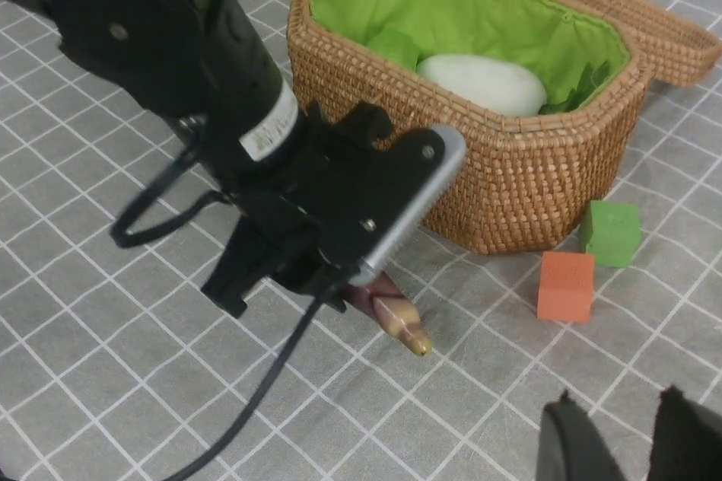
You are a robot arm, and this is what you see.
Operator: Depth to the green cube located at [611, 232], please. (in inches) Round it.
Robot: 20 in
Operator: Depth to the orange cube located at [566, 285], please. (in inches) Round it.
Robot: 19 in
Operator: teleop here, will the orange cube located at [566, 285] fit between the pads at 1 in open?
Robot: No
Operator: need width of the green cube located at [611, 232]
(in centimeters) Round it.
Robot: 5 cm
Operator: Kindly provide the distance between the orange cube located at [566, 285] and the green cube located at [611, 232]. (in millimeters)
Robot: 62 mm
